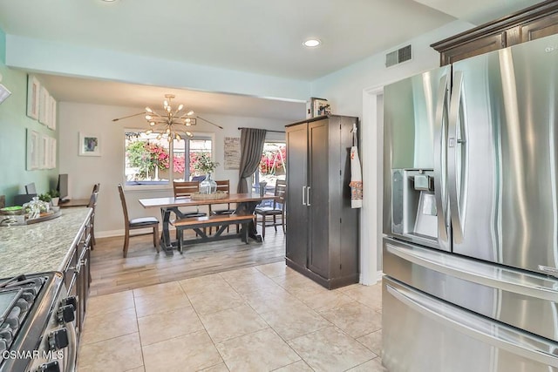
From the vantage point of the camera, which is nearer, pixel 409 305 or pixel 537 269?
pixel 537 269

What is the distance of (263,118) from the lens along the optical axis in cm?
720

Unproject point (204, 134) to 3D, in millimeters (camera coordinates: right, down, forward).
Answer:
(-1663, -1147, 6602)

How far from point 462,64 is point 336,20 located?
121 cm

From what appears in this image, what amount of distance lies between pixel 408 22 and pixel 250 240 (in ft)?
13.6

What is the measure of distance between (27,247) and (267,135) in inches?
234

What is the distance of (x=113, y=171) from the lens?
19.1 feet

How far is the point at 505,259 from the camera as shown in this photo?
1.32 meters

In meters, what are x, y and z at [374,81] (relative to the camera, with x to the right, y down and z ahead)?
(1.02, -1.12, 3.16)

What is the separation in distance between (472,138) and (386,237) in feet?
2.57

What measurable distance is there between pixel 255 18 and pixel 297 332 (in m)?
2.53

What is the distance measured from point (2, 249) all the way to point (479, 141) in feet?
8.30

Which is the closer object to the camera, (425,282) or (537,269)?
(537,269)

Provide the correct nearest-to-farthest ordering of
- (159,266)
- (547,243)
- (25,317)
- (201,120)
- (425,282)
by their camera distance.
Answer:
(25,317) < (547,243) < (425,282) < (159,266) < (201,120)

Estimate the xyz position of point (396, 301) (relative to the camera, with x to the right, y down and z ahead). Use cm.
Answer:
(72, 71, 181)

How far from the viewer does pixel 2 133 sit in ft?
8.27

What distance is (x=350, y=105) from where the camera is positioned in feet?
11.5

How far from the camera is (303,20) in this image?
233 cm

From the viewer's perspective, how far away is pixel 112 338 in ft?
7.70

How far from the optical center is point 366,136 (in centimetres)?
331

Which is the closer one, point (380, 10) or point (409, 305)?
point (409, 305)

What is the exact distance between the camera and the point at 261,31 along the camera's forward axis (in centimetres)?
252

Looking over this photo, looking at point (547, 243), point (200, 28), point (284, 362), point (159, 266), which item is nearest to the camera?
point (547, 243)
